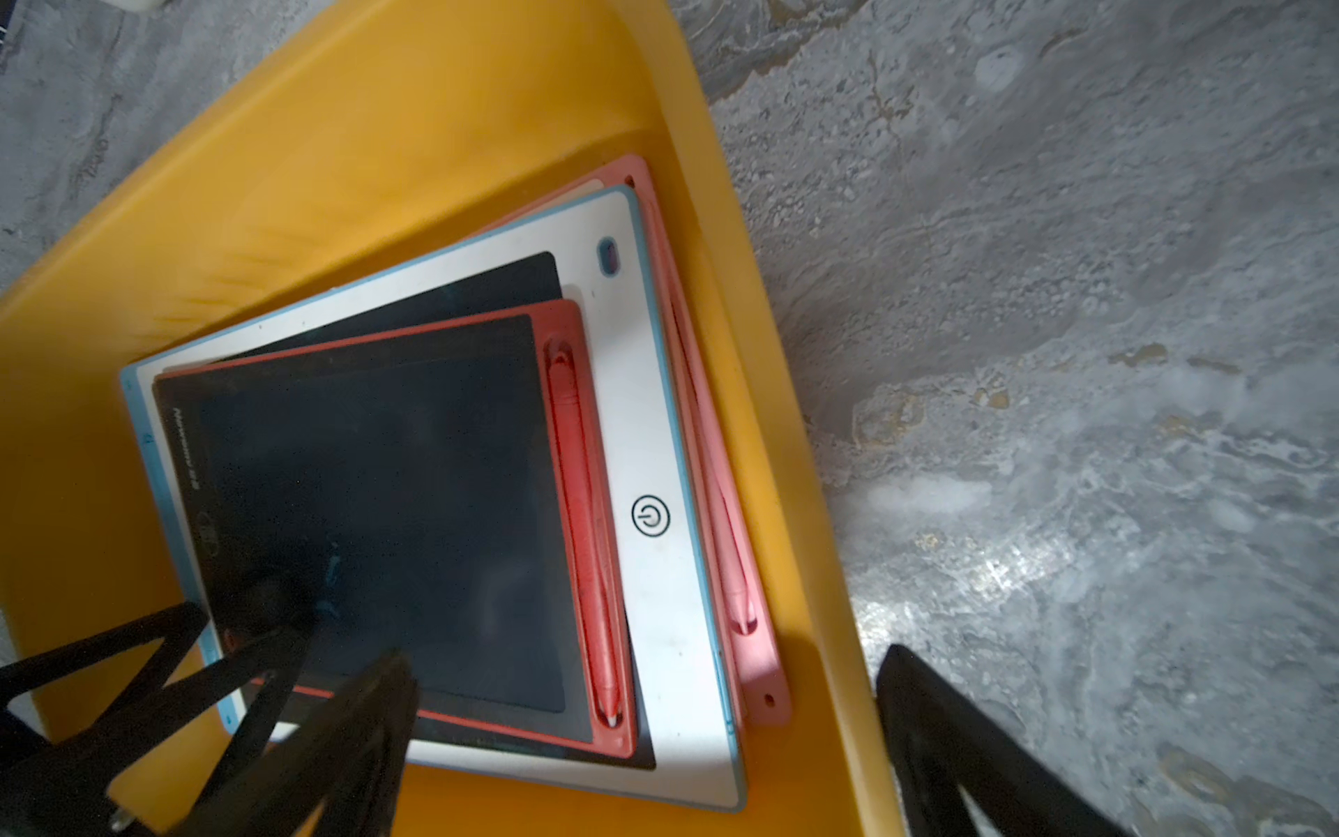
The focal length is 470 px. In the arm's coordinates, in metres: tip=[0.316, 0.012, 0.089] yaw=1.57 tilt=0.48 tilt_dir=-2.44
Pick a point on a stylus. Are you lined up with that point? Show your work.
Stylus: at (593, 597)
Spot straight below the gripper: (699, 589)
Offset right in the image ≈ -0.031 m
Offset up in the image ≈ -0.005 m
Image right, in the arm's axes = (cos(yaw), sin(yaw)) = (cos(1.57), sin(1.57)) = (0.001, 1.000)
Image up, in the arm's axes = (-sin(yaw), cos(yaw)) = (-1.000, 0.001)
Move = offset right × image right + offset up × image up = -0.031 × (0.001, 1.000) + (-0.005) × (-1.000, 0.001) = (0.005, -0.031) m
New position = tip + move = (0.316, 0.012) + (0.005, -0.031) = (0.321, -0.019) m
Distance to move = √(0.005² + (-0.031)²) = 0.031 m
Lined up (within 0.02 m)? 0.031 ≥ 0.02, so no
